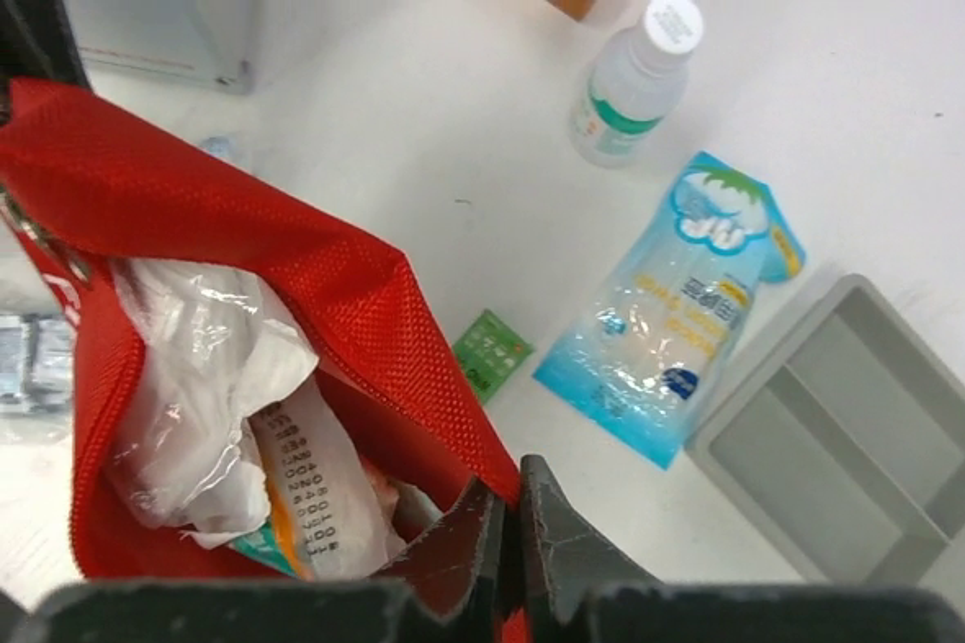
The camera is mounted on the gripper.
Question: Would pushing the white bottle @ (638, 74) toward the gripper mean moving it rightward in the camera's view?
Answer: No

Question: To move the blue sachet @ (679, 313) farther from the middle of the picture, which way would it have to go, left or right?
Answer: Right

